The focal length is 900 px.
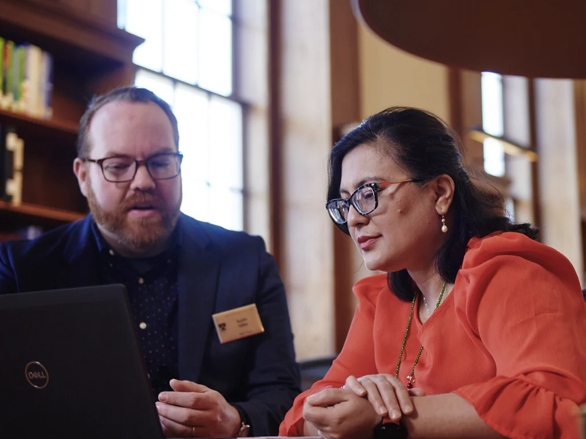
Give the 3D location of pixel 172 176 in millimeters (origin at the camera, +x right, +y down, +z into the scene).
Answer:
(-312, -113, 2352)

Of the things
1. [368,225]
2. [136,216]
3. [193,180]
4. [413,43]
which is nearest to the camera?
[413,43]

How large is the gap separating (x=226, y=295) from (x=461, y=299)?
81 cm

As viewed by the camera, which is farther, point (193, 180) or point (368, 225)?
point (193, 180)

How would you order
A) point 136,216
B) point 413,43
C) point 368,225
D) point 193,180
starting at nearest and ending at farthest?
point 413,43 < point 368,225 < point 136,216 < point 193,180

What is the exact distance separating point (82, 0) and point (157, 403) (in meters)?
2.71

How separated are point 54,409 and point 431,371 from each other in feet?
2.33

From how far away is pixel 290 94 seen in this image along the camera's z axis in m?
5.49

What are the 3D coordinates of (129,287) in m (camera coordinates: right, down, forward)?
(-0.43, 0.18, 2.38)

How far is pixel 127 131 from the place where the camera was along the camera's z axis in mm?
2362

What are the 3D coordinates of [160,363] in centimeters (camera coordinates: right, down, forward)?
(-33, 36, 225)

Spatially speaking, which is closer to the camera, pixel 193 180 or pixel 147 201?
pixel 147 201

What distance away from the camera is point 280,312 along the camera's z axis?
2372 mm

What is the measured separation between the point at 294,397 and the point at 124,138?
2.60 ft

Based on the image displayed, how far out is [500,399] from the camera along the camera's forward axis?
52.7 inches

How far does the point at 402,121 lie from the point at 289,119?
361cm

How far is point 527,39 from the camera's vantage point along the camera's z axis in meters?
0.96

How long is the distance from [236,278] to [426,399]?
1028 millimetres

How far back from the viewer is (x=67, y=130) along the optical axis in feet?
12.0

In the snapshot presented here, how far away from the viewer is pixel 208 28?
5.29 m

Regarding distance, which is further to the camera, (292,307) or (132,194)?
(292,307)

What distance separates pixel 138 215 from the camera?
230 cm

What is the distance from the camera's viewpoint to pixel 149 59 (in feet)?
15.8
